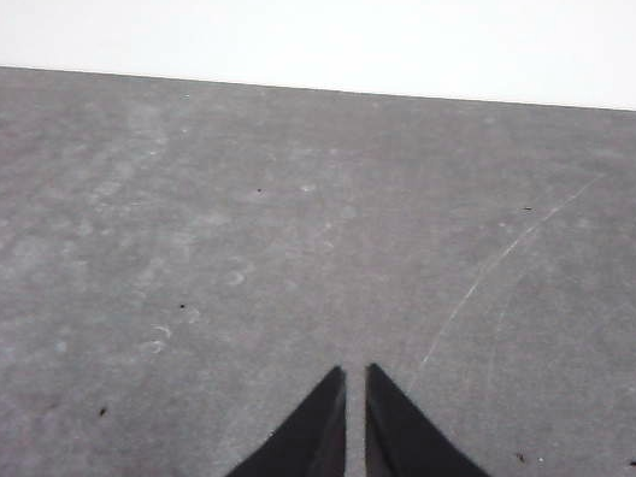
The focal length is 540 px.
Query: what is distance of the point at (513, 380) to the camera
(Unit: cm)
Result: The camera is 28.7 centimeters from the point at (513, 380).
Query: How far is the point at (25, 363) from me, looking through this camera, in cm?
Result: Looks like 29.0 centimeters.
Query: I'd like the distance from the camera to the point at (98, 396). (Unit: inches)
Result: The point at (98, 396) sits about 10.7 inches away.
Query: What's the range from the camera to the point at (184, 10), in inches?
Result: 26.4 inches, roughly.
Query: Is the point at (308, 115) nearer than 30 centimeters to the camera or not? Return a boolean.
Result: false
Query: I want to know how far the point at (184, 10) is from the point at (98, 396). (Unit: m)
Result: Close to 0.533 meters.
